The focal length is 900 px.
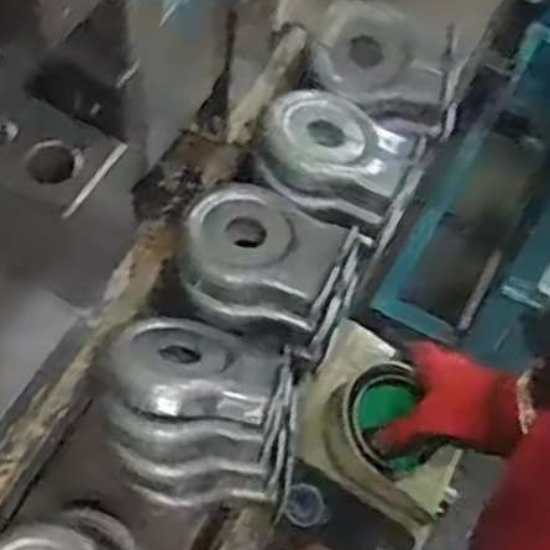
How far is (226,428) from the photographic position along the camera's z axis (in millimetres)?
577

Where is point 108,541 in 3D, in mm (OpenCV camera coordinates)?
(-106, 170, 581)

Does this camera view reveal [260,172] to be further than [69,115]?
Yes

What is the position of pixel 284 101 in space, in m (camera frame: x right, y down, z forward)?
(0.007, -0.129, 0.667)

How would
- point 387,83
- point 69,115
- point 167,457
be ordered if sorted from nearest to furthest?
point 69,115 → point 167,457 → point 387,83

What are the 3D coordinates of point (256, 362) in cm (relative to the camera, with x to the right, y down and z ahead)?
(-1.2, 5.7, 59.4)

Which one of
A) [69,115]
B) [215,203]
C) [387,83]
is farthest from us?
[387,83]

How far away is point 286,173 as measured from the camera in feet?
2.192

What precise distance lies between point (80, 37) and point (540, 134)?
155.0 centimetres

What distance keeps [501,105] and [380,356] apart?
1.194m

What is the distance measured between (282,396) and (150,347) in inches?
3.72

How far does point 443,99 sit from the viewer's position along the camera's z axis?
2.380 feet

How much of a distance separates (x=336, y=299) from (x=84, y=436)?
198mm

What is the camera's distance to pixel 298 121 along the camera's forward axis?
69.8cm

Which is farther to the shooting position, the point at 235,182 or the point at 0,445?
the point at 235,182

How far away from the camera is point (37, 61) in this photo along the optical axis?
477 mm

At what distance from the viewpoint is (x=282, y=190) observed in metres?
0.670

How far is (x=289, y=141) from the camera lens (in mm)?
673

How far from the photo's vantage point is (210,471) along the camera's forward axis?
0.589 metres

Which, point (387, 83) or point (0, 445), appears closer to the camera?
point (0, 445)

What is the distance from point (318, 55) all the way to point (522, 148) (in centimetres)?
130.2

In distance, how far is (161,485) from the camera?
0.592 meters

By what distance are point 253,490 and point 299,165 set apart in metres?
0.235
